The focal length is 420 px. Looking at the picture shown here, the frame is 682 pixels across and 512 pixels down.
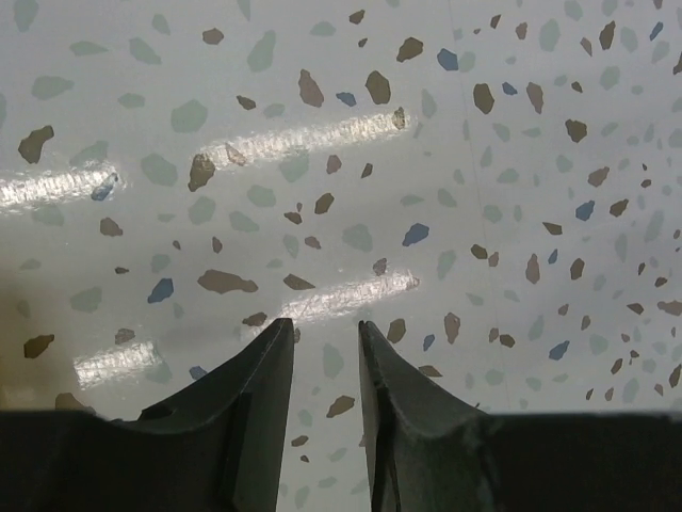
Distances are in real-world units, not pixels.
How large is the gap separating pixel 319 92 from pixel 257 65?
0.035 metres

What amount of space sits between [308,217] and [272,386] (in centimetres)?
14.5

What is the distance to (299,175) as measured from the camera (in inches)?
9.10

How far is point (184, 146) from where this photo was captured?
0.694ft

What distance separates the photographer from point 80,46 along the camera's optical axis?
0.193 m

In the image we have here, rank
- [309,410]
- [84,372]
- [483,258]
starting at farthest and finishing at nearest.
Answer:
[483,258] > [309,410] > [84,372]

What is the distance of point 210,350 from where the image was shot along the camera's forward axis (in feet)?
0.743

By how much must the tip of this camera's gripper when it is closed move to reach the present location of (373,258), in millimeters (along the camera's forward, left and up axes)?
(102, -24, 25)

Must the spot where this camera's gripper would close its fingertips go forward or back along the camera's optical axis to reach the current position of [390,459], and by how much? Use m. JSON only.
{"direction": "back", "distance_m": 0.089}

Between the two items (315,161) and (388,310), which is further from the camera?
(388,310)

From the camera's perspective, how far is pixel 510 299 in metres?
0.284

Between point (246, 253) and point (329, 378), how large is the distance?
0.090m

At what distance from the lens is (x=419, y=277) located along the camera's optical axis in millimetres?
260

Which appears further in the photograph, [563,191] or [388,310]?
[563,191]

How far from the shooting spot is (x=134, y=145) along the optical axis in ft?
0.671

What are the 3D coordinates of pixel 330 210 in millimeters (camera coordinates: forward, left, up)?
(239, 10, 28)

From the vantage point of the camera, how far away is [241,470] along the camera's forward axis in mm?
72

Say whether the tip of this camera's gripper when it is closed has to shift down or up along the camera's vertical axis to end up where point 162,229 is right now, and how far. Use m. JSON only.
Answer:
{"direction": "up", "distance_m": 0.040}

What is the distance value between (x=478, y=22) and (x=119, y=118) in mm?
214

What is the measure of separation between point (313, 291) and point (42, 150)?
0.492 feet

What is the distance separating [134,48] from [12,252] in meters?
0.113

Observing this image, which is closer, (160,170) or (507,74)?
(160,170)

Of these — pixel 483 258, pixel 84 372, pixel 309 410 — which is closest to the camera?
pixel 84 372

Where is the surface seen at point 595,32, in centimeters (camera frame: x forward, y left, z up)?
(28.1, -17.0, 15.5)

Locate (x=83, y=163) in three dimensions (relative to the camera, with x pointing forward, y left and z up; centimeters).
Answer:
(19.9, 12.8, 4.6)

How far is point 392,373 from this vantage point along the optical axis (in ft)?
0.306

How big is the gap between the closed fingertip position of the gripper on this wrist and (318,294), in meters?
0.094
